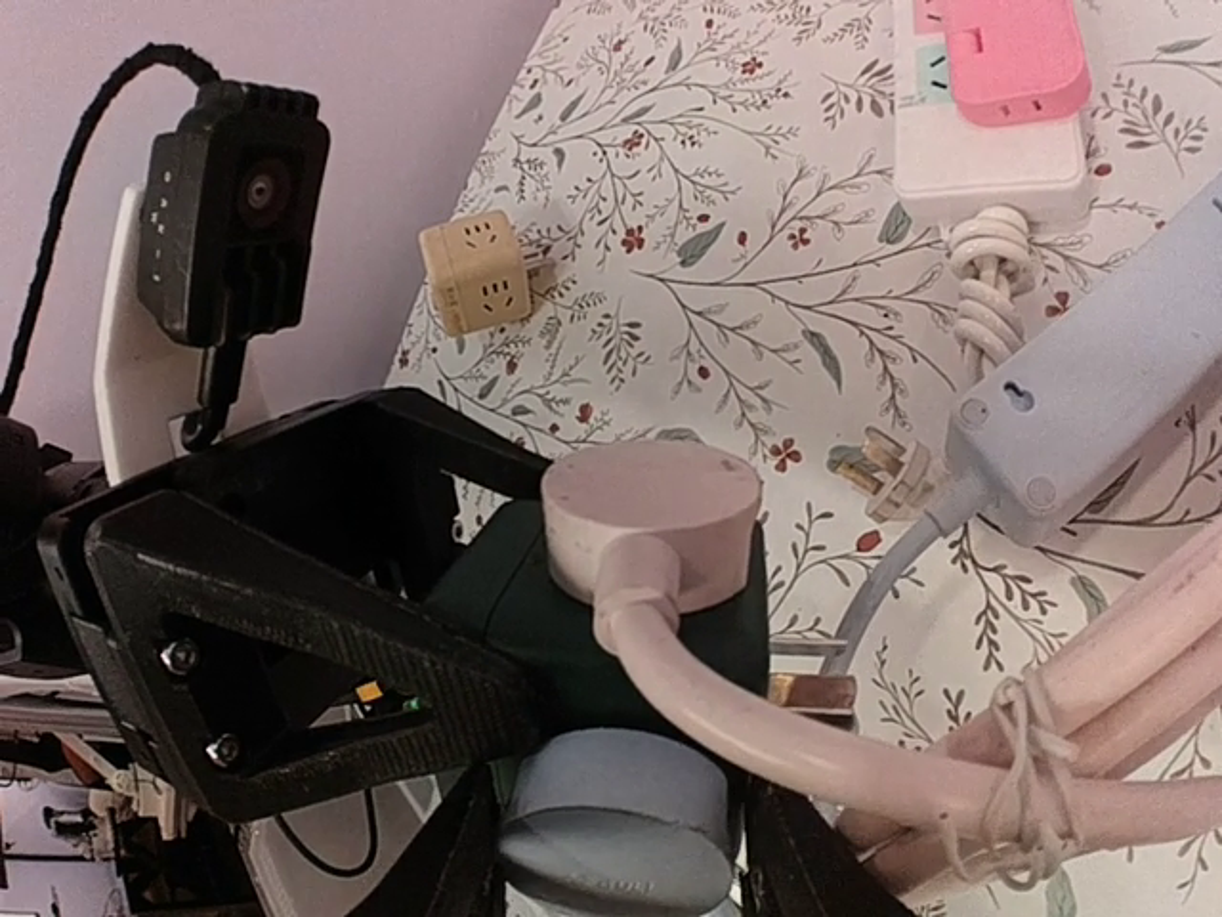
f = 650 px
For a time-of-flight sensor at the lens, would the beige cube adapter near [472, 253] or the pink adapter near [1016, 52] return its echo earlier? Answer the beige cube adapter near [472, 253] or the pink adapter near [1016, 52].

The pink adapter.

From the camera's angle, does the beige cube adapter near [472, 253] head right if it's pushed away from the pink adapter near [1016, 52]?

No.

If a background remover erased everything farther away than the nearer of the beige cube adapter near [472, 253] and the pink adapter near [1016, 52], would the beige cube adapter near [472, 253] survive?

No.

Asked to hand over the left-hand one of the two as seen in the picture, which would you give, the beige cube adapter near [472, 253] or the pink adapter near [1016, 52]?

The beige cube adapter.

